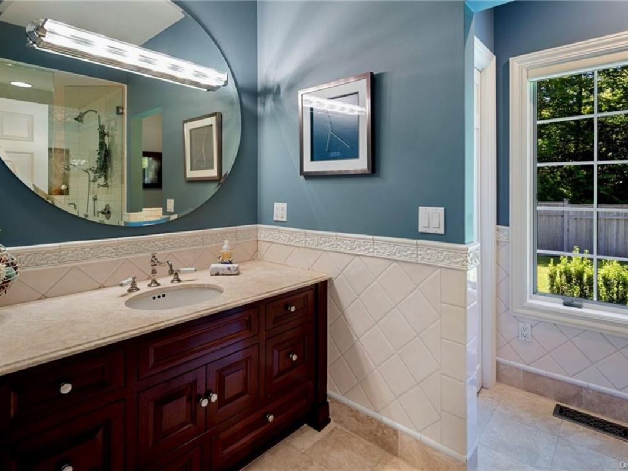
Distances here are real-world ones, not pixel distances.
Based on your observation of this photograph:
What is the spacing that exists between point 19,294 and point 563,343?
9.19ft

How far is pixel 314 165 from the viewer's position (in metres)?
1.99

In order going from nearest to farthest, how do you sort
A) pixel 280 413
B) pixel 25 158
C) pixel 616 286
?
pixel 25 158 → pixel 280 413 → pixel 616 286

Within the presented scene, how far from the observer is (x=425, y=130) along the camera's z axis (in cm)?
158

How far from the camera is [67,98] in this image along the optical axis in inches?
61.4

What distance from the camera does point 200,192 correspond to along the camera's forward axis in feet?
6.75

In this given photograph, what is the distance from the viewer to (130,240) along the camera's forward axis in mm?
1785

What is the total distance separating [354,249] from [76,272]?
1283 mm

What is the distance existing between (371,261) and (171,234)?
1065 millimetres

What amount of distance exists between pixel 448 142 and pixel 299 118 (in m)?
0.89

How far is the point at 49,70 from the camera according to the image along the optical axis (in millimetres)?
1510

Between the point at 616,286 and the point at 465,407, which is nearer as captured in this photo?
the point at 465,407

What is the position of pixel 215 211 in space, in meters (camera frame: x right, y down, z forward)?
(-0.58, -0.14, 2.14)

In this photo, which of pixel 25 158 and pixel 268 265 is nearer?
pixel 25 158

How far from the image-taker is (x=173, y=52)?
6.24 feet

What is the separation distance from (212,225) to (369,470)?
149 centimetres

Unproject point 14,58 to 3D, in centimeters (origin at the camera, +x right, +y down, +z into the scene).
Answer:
(-117, -69, 144)

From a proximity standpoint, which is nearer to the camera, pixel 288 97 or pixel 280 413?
pixel 280 413

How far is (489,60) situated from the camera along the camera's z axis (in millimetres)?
2221

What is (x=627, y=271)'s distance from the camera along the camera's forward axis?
6.70 ft

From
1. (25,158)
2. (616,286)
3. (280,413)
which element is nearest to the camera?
(25,158)

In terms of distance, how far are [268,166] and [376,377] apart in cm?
138

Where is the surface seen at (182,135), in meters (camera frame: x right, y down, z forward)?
(-0.71, -0.55, 1.98)
